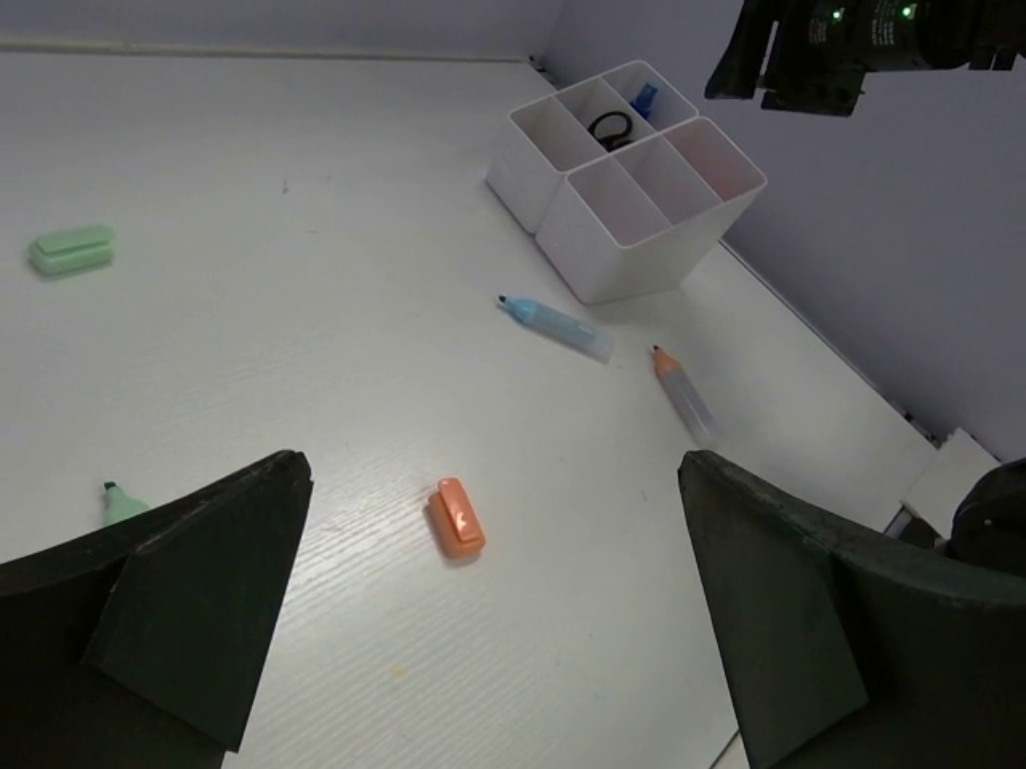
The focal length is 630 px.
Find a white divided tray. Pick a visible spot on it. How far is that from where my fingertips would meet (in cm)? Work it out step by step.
Where the fingertips would meet: at (492, 462), depth ≈ 14.9 cm
White divided tray: at (626, 220), depth ≈ 54.9 cm
Ahead = object depth - fingertip depth = 54.9 - 14.9 = 40.0 cm
Right of the fingertips ≈ 10.1 cm
Down from the fingertips ≈ -16.8 cm
Straight-line distance = sqrt(ahead^2 + right^2 + down^2) = sqrt(40.0^2 + 10.1^2 + (-16.8)^2) = 44.5 cm
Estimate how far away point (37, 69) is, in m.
0.482
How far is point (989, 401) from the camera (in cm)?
64.9
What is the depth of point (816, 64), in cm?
42.4
